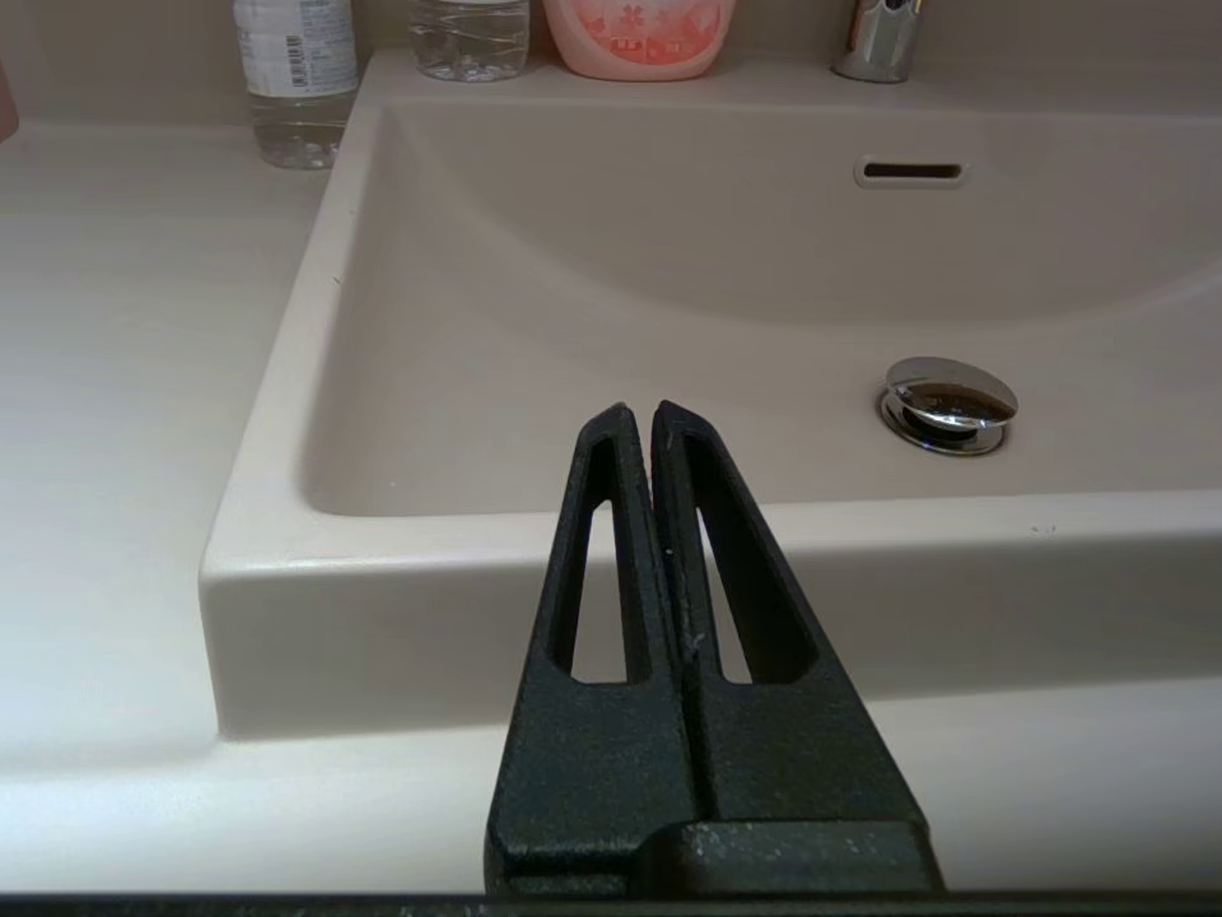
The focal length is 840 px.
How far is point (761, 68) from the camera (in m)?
0.49
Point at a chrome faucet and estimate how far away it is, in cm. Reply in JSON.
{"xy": [877, 42], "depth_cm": 47.6}
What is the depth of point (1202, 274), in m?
0.48
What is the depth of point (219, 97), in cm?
49.7
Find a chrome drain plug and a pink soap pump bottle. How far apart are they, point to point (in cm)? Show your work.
Chrome drain plug: pixel (945, 399), depth ~ 41.7 cm
Pink soap pump bottle: pixel (628, 40), depth ~ 44.4 cm
Offset across the image ~ 25.1 cm
Depth offset = 44.4 - 41.7 = 2.7 cm
Total distance = sqrt(offset across the image**2 + depth offset**2) = sqrt(25.1**2 + 2.7**2) = 25.2 cm
